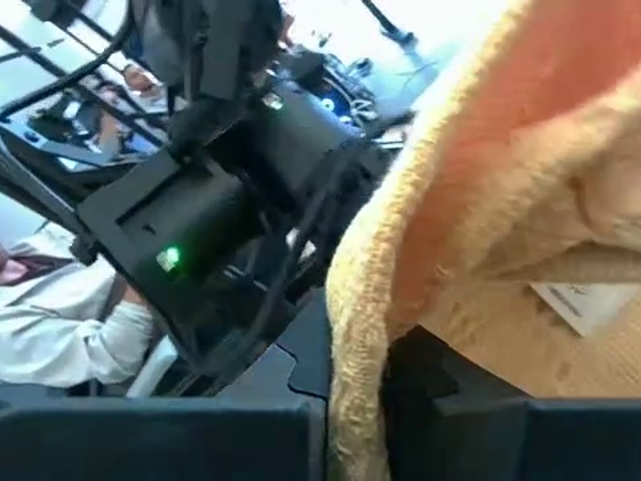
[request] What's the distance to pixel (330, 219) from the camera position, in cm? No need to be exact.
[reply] 20 cm
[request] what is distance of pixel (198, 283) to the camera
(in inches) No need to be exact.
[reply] 8 in
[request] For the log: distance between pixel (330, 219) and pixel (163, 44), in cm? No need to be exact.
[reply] 10 cm
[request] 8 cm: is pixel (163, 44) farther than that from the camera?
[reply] Yes
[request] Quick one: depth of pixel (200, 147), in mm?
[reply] 193 mm
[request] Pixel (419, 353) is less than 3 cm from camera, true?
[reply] No
